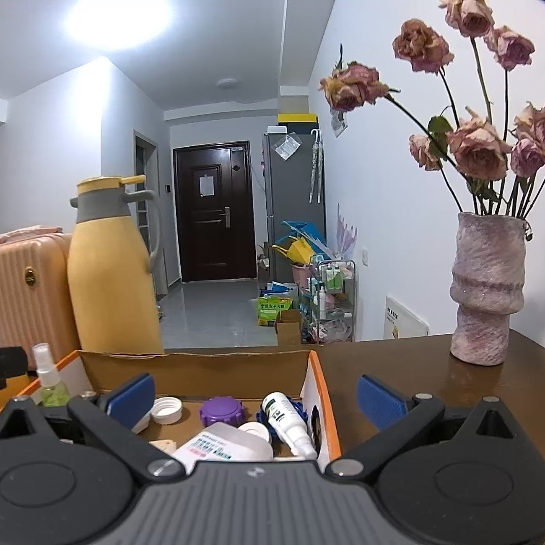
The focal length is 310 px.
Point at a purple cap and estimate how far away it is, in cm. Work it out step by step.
Position in the image: (219, 412)
Opposite edges: (198, 411), (246, 411)
Span in the image = 246 - 198 = 48 px
Physical span ≈ 5.4 cm
Distance = focal length * physical span / span in the image = 310 * 5.4 / 48 = 34.9 cm
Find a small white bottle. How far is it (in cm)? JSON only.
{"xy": [286, 421], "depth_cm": 27.6}
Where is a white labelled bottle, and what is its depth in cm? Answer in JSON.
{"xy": [223, 447], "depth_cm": 22.1}
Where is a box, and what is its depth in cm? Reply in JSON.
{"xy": [193, 371], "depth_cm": 38.2}
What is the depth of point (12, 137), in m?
2.169
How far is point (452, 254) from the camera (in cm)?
83.5
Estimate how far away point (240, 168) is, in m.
4.215
